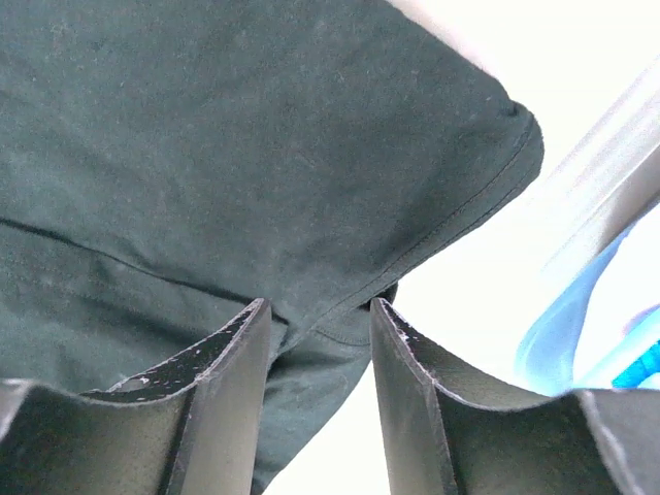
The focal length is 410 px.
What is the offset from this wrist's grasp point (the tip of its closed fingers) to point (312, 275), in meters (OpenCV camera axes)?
(-0.005, -0.008, 0.053)

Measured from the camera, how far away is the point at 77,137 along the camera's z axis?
0.554 ft

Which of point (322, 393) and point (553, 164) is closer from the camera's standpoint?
point (553, 164)

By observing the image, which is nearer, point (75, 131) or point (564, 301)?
point (75, 131)

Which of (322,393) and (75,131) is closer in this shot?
(75,131)

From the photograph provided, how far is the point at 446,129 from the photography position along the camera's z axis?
6.64 inches

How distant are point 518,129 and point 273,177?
0.10 meters

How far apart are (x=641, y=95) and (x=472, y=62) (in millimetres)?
75

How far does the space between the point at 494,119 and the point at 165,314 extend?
178mm

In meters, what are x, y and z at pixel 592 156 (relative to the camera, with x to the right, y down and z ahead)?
(0.118, -0.043, 0.180)

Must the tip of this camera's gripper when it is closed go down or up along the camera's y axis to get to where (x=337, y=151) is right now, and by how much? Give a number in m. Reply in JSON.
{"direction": "up", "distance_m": 0.063}

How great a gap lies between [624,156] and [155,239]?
8.60 inches

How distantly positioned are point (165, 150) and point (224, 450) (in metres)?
0.13

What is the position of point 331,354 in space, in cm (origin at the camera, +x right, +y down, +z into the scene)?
(0.1, 5.6, 22.0)

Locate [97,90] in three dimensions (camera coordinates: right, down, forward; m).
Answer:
(-0.093, -0.065, 0.161)

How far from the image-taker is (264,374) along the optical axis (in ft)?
0.43

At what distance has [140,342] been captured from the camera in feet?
0.69

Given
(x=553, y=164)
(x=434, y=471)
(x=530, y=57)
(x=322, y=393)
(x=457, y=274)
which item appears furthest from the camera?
(x=322, y=393)

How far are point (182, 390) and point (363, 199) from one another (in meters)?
0.13

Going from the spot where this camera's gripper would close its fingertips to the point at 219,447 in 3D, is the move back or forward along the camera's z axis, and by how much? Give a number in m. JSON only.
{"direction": "back", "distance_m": 0.073}

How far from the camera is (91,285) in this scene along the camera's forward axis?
0.652 ft

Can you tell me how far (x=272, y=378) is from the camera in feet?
0.75

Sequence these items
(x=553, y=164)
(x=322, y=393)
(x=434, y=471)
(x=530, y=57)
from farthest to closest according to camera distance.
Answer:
(x=322, y=393) → (x=553, y=164) → (x=530, y=57) → (x=434, y=471)

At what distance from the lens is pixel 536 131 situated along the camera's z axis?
16.2 cm

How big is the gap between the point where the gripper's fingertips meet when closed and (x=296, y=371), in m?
0.09

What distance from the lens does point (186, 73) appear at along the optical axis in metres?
0.16

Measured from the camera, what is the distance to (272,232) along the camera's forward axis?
191mm
